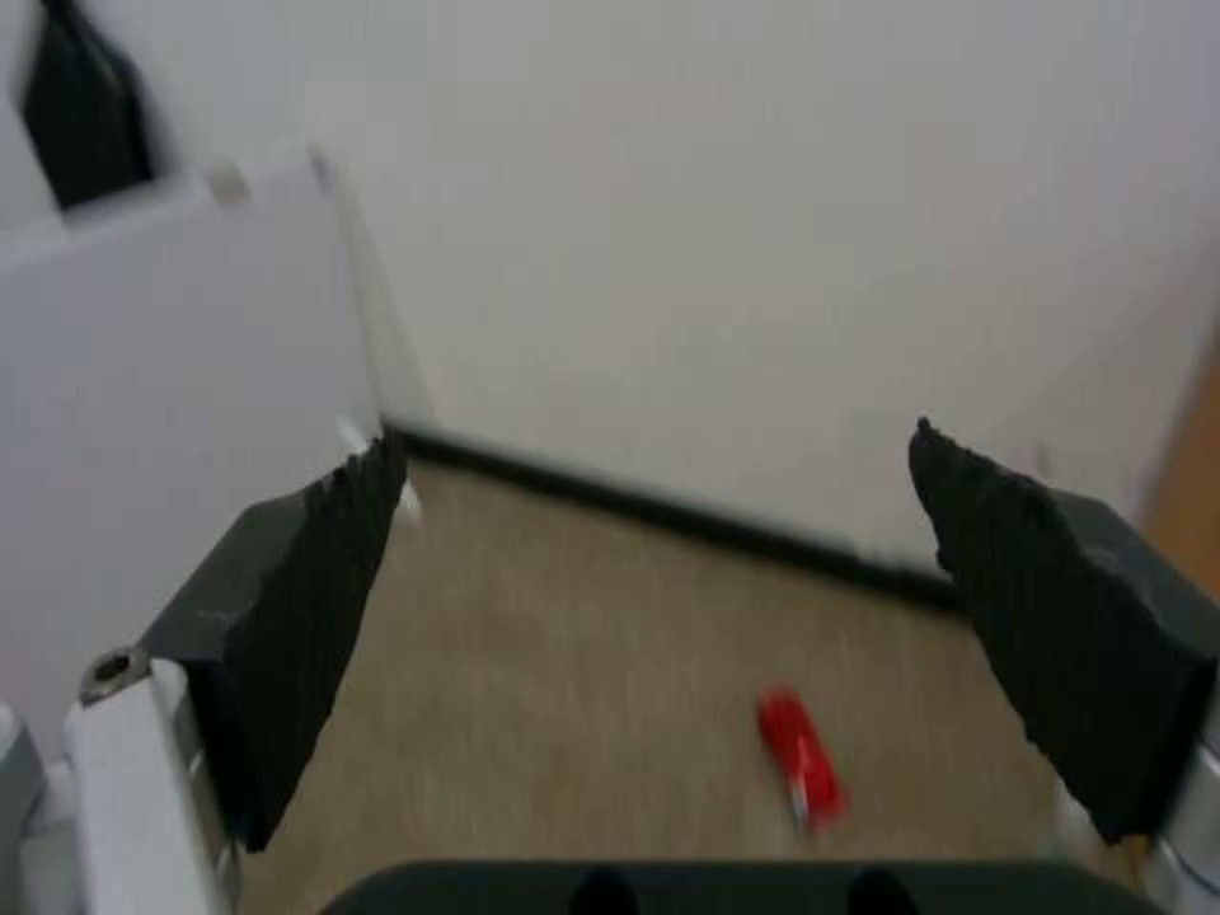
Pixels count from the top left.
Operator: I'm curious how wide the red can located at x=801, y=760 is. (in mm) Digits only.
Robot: 55
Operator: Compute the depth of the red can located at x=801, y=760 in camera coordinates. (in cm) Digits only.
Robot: 65.5
